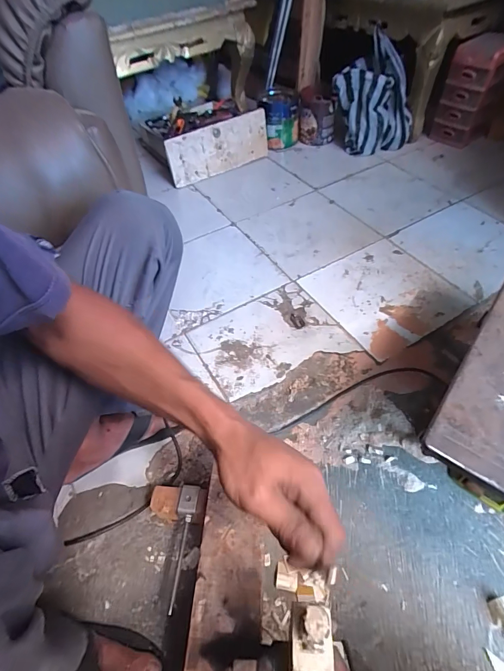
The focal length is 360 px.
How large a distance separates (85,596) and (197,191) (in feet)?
3.415

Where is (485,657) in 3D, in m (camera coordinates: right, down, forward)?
(0.291, 0.402, 0.455)

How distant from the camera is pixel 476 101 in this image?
112.6cm

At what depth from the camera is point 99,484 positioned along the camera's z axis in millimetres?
608

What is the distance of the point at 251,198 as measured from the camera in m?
1.103

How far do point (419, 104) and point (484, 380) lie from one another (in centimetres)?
121.0

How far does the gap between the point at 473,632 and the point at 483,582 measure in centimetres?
6.3

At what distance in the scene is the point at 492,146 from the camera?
1.179 metres

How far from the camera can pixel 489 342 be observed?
468mm

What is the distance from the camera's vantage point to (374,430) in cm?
64.8

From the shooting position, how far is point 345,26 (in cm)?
121.4

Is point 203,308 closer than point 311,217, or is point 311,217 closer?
point 203,308

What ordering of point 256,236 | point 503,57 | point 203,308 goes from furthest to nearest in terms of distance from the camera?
point 503,57 → point 256,236 → point 203,308

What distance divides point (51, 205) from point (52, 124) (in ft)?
0.344

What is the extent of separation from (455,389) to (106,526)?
0.543m

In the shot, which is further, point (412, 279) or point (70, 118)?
point (412, 279)

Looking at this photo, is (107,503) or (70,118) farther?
(107,503)

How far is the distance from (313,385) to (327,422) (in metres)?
0.082

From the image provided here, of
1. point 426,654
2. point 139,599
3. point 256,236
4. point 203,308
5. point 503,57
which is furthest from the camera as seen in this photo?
point 503,57

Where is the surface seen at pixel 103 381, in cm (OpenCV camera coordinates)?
(-14.3, 4.4, 35.1)

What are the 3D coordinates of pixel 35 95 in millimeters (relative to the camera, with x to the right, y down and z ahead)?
(-295, -327, 496)

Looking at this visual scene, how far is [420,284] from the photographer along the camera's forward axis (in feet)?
2.769

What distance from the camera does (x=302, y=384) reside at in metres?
0.717
